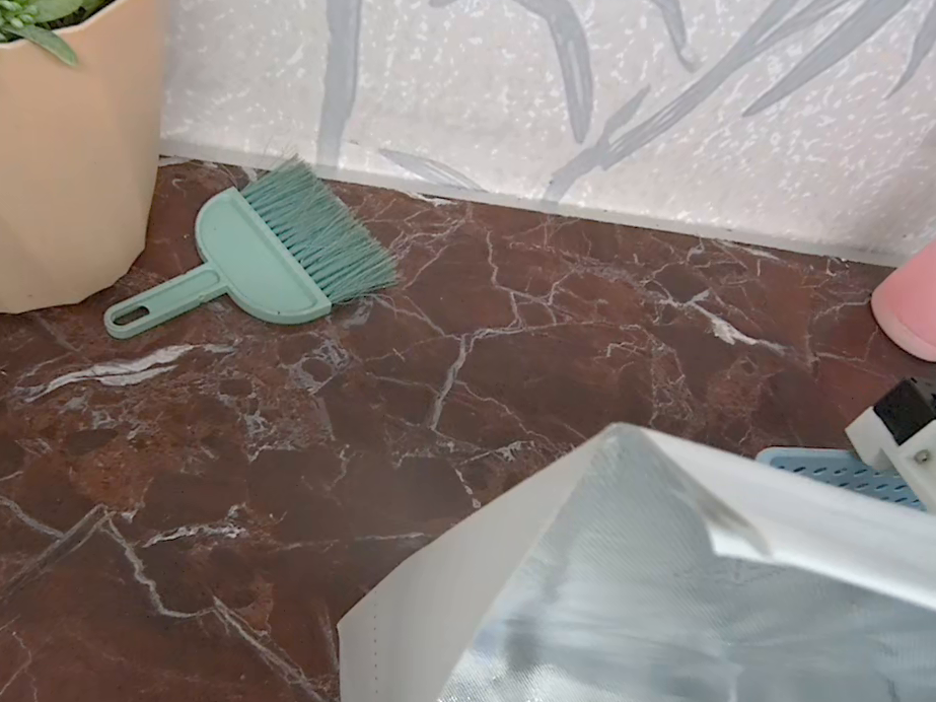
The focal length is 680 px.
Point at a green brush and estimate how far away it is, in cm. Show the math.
Location: (289, 250)
Opposite edges: (106, 328), (353, 216)
Size in pixels = √((353 - 106)² + (328 - 216)²) = 271 px
Physical size ≈ 18.9 cm
Depth = focal length × physical size / size in pixels = 680 × 18.9 / 271 = 47.4 cm
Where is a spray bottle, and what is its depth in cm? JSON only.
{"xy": [918, 304], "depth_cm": 57.7}
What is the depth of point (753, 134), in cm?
58.5
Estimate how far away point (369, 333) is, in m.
0.48
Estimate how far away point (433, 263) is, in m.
0.53
